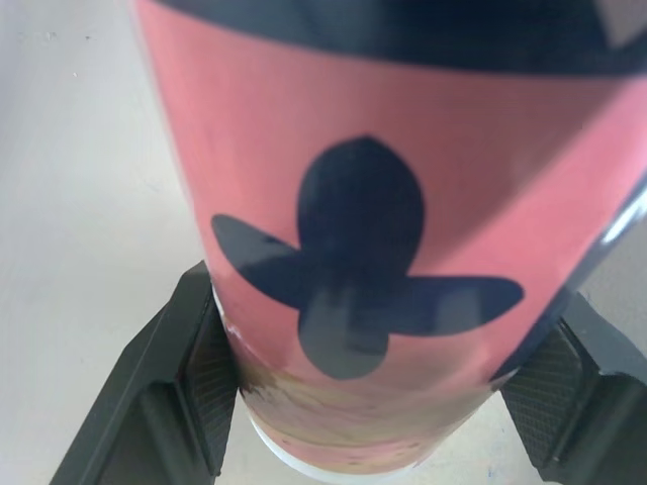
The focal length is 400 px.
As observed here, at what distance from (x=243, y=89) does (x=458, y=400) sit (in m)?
0.056

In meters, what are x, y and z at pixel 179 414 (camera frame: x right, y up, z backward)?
(-0.022, -0.026, -0.060)

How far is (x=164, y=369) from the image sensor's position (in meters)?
0.058

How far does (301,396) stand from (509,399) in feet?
0.137

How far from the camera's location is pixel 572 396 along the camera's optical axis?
62 mm

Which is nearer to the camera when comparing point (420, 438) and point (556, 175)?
point (556, 175)

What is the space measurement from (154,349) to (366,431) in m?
0.036

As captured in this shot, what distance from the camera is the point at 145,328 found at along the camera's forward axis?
6.4 centimetres

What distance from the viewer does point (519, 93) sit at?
3.9 centimetres

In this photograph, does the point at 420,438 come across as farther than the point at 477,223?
Yes

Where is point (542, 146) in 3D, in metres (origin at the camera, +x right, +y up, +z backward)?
(0.023, 0.010, -0.042)

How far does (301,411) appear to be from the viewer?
0.064 m

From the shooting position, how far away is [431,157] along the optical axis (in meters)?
0.042

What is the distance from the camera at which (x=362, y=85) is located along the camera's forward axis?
0.039 metres

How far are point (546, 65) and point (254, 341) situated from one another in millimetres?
50

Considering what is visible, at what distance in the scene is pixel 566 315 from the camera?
65mm

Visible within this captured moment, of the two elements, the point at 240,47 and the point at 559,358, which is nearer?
the point at 240,47

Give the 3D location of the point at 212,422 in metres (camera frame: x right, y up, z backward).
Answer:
(-0.019, -0.030, -0.066)

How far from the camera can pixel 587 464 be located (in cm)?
6.2

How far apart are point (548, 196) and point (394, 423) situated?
0.041 m

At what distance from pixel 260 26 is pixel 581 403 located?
0.069 m
